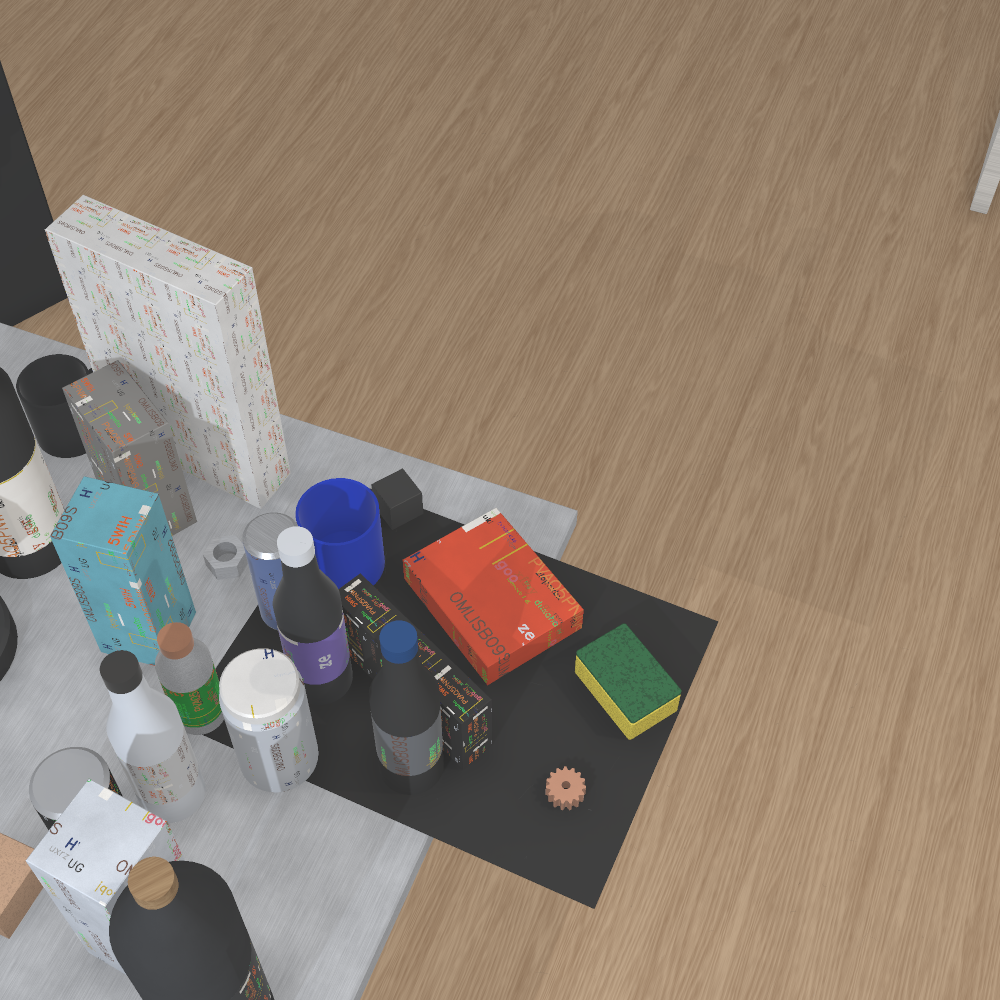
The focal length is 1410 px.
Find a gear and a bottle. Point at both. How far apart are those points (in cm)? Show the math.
Gear: pixel (563, 794), depth ≈ 127.5 cm
Bottle: pixel (311, 620), depth ≈ 122.8 cm
Offset across the image ≈ 27.4 cm
Depth offset = 127.5 - 122.8 = 4.7 cm
Straight-line distance = √(offset across the image² + depth offset²) = √(27.4² + 4.7²) = 27.8 cm
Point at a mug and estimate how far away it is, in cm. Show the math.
Location: (48, 391)
Opposite edges: (47, 453), (56, 354)
Apparent size = √((56 - 47)² + (453 - 354)²) = 99 px
True size ≈ 10.6 cm
Depth = focal length × true size / apparent size = 1410 × 10.6 / 99 = 151.0 cm
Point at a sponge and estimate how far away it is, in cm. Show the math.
Location: (627, 681)
Opposite edges: (595, 640), (659, 720)
Apparent size = √((659 - 595)² + (720 - 640)²) = 102 px
True size ≈ 9.6 cm
Depth = focal length × true size / apparent size = 1410 × 9.6 / 102 = 132.7 cm
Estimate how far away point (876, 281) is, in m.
2.60
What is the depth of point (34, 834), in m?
1.27
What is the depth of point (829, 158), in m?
2.80
